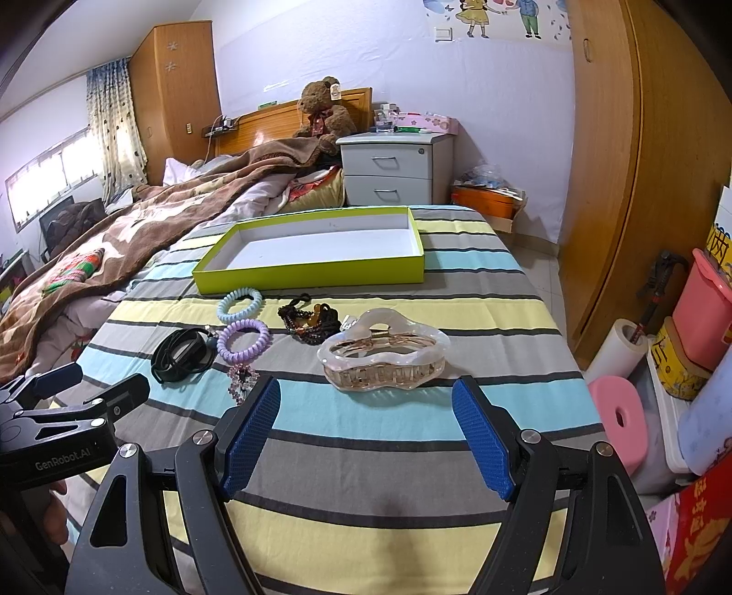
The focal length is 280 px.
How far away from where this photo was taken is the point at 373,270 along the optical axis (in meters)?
0.29

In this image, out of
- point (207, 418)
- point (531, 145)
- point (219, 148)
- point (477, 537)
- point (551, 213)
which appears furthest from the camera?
point (219, 148)

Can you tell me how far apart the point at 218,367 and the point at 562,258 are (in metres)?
1.43

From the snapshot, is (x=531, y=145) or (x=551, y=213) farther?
(x=551, y=213)

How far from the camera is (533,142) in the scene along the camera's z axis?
3.304 feet

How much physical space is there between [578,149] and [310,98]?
1239mm

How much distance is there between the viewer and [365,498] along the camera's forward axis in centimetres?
13.7

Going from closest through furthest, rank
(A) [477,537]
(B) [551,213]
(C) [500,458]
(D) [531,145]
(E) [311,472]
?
(C) [500,458] → (A) [477,537] → (E) [311,472] → (D) [531,145] → (B) [551,213]

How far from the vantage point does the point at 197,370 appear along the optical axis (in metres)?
0.22

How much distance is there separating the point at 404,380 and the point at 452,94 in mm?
1471

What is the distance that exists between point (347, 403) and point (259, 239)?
32.9cm

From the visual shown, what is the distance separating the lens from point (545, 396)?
0.17 metres

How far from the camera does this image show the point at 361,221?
1.330 feet

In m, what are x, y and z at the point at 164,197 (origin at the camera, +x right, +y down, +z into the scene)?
(-1.179, -0.652, 1.262)

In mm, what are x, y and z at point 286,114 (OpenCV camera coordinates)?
(-504, -1248, 1459)

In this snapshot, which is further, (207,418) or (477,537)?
(207,418)

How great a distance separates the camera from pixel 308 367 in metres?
0.22

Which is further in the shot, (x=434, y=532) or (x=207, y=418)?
(x=207, y=418)

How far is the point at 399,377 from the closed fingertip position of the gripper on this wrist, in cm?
6.7

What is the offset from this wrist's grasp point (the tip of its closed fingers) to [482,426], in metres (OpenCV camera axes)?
(0.038, 0.003, -0.047)

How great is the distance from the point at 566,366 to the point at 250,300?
323 mm

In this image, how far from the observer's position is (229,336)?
249mm

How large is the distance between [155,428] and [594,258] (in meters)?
0.99

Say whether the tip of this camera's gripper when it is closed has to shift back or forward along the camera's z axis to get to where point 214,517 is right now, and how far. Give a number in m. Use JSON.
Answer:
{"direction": "back", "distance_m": 0.086}

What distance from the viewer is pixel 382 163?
1.01 meters

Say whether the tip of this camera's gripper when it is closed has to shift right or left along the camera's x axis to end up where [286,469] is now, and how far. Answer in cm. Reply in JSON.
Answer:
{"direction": "left", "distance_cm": 5.0}

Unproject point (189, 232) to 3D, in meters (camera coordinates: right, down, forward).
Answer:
(-0.505, -0.216, 0.681)
